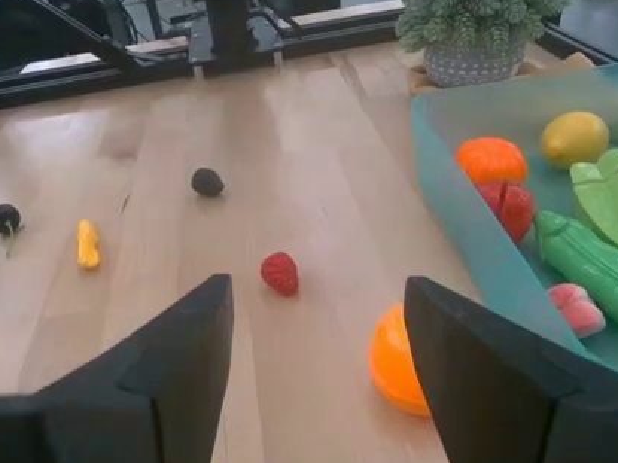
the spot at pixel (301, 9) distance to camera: 95.8 in
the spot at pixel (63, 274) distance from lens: 13.7 in
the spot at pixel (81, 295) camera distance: 13.0 in
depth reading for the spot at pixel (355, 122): 19.3 in
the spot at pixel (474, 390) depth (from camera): 3.1 in
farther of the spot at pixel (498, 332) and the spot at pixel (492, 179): the spot at pixel (492, 179)
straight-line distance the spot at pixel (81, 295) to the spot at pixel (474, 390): 12.3 in
